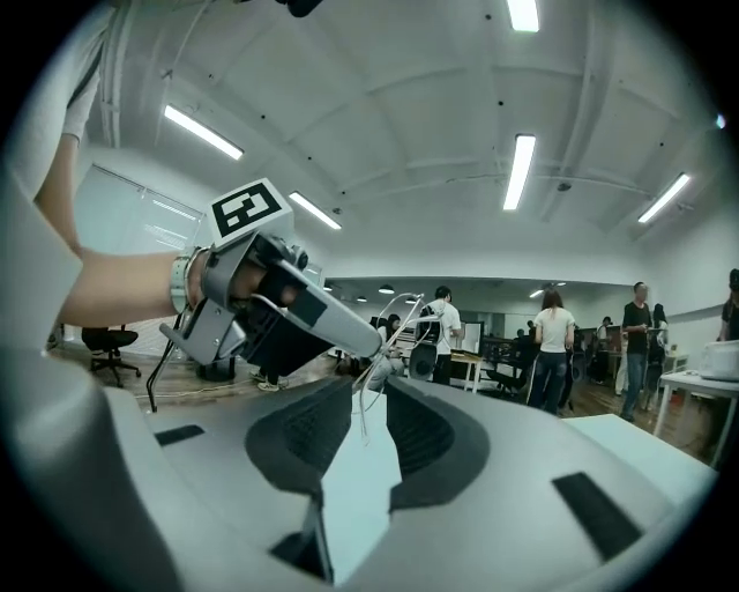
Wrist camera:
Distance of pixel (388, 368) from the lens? 238cm
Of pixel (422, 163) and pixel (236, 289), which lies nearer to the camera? pixel (236, 289)
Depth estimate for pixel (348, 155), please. 229cm
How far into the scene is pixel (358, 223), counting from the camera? 400cm
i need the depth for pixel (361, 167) 249cm
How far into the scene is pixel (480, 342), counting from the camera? 184cm
